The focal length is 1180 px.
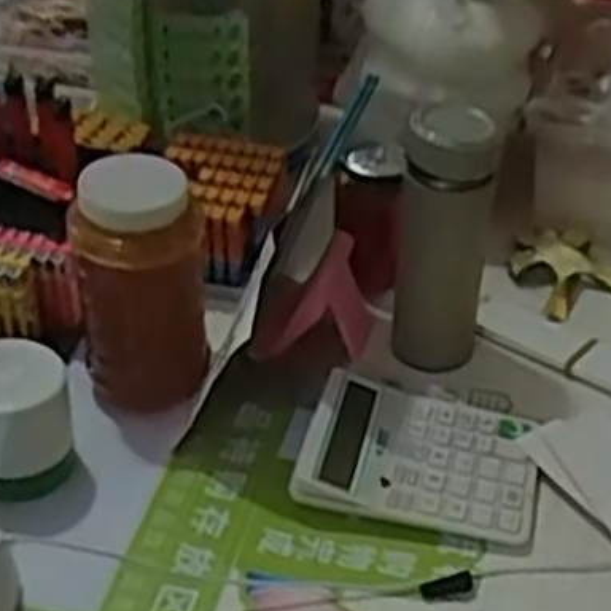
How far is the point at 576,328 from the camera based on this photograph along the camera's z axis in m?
0.943

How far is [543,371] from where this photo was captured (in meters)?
0.907

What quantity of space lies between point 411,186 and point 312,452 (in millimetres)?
201

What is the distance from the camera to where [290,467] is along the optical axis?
2.671ft

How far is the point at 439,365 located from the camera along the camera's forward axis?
90.4 centimetres

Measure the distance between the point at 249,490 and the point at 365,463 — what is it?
0.082 metres

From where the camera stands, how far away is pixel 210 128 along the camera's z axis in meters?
1.002

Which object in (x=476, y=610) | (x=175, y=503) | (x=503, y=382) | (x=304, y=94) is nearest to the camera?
(x=476, y=610)

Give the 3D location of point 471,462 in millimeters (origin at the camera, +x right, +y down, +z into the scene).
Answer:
(115, 109, 808)

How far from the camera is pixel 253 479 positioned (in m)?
0.811

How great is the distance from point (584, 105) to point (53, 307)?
448 millimetres

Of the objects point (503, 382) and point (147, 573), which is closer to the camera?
point (147, 573)

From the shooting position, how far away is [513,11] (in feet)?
3.028

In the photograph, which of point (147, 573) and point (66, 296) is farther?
point (66, 296)

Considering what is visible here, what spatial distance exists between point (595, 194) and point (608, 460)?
26.4 cm

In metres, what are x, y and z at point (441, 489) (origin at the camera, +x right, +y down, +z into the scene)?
(0.092, 0.124, 0.788)

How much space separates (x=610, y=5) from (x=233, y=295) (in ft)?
1.494

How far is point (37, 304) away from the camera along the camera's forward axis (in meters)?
0.878

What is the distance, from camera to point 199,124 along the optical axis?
3.291 feet

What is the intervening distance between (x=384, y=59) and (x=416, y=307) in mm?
200

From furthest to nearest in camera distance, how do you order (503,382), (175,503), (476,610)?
(503,382) > (175,503) > (476,610)

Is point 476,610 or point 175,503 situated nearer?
point 476,610

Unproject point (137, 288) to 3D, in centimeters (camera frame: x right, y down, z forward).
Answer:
(-11.1, -1.0, 80.6)
